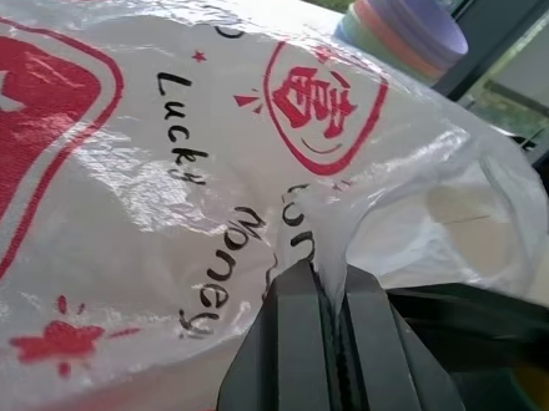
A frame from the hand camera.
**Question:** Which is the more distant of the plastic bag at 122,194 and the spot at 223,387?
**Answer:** The plastic bag at 122,194

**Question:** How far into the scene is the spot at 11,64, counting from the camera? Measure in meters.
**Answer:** 0.135 m

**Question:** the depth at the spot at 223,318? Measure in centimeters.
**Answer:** 11.6 cm

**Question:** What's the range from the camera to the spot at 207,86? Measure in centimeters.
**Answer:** 15.1 cm

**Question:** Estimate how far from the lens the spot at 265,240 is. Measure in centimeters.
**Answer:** 12.7 cm

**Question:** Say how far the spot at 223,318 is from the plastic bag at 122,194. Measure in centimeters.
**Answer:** 3.9 cm

